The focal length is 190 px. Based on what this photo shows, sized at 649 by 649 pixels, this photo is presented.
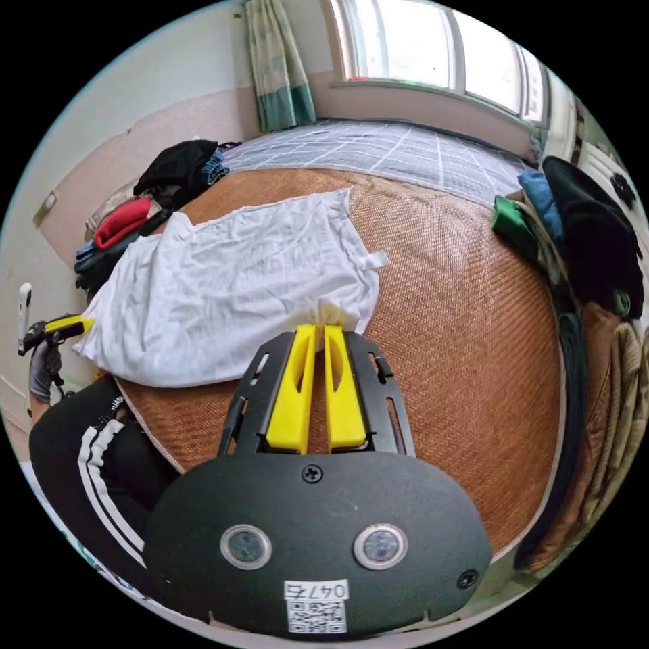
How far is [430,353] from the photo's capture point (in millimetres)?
228

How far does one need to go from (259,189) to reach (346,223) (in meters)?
0.353

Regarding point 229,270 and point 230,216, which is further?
point 230,216

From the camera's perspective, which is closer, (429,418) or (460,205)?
(429,418)

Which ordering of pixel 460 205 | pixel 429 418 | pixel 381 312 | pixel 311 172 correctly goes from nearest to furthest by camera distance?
pixel 429 418
pixel 381 312
pixel 460 205
pixel 311 172

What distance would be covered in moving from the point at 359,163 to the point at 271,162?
381 mm

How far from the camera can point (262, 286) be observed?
0.294 m

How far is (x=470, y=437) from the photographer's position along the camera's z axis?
6.69 inches

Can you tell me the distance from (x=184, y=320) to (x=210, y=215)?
0.366 meters

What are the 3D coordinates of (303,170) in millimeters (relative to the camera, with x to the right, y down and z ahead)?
(-84, -555, 525)

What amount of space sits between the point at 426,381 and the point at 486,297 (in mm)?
195

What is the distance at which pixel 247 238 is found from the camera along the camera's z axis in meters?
0.367

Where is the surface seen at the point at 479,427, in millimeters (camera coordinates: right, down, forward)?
(190, 122, 173)

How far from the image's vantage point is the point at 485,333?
0.744ft

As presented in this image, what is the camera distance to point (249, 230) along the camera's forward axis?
0.380m

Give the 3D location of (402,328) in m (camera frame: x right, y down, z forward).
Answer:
(0.103, -0.002, 0.248)

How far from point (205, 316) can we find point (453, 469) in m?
0.413

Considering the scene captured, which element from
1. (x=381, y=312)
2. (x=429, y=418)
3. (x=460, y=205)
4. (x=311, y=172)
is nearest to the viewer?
(x=429, y=418)

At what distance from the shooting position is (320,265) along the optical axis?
0.306 m

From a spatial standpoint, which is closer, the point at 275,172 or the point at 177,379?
the point at 177,379

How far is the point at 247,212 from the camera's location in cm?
41.9

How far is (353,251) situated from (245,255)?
0.210 metres

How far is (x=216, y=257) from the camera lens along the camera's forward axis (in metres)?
0.348
